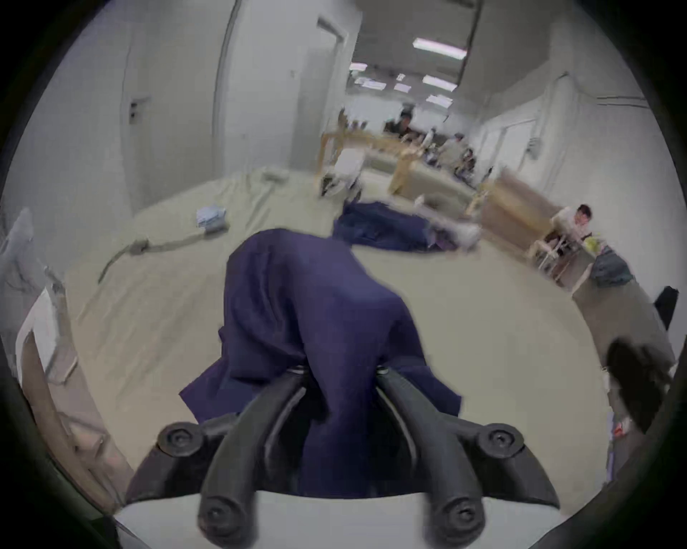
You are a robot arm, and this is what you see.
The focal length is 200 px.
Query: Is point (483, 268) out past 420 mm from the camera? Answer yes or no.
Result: yes
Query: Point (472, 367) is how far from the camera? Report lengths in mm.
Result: about 303 mm
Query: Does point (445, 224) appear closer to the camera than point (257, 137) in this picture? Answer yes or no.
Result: yes
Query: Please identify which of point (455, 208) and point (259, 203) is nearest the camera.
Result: point (259, 203)
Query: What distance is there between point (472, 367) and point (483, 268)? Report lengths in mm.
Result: about 419 mm
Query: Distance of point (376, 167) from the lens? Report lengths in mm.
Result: about 1750 mm
